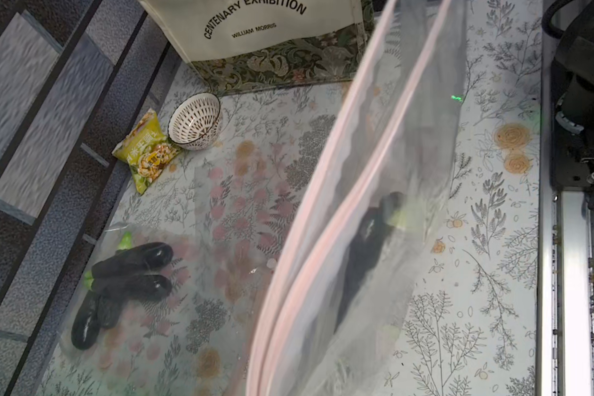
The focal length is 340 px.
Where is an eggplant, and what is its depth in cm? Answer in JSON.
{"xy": [147, 258], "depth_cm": 56.7}
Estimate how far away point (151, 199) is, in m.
0.680
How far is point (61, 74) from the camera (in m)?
0.633
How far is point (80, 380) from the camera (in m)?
0.570
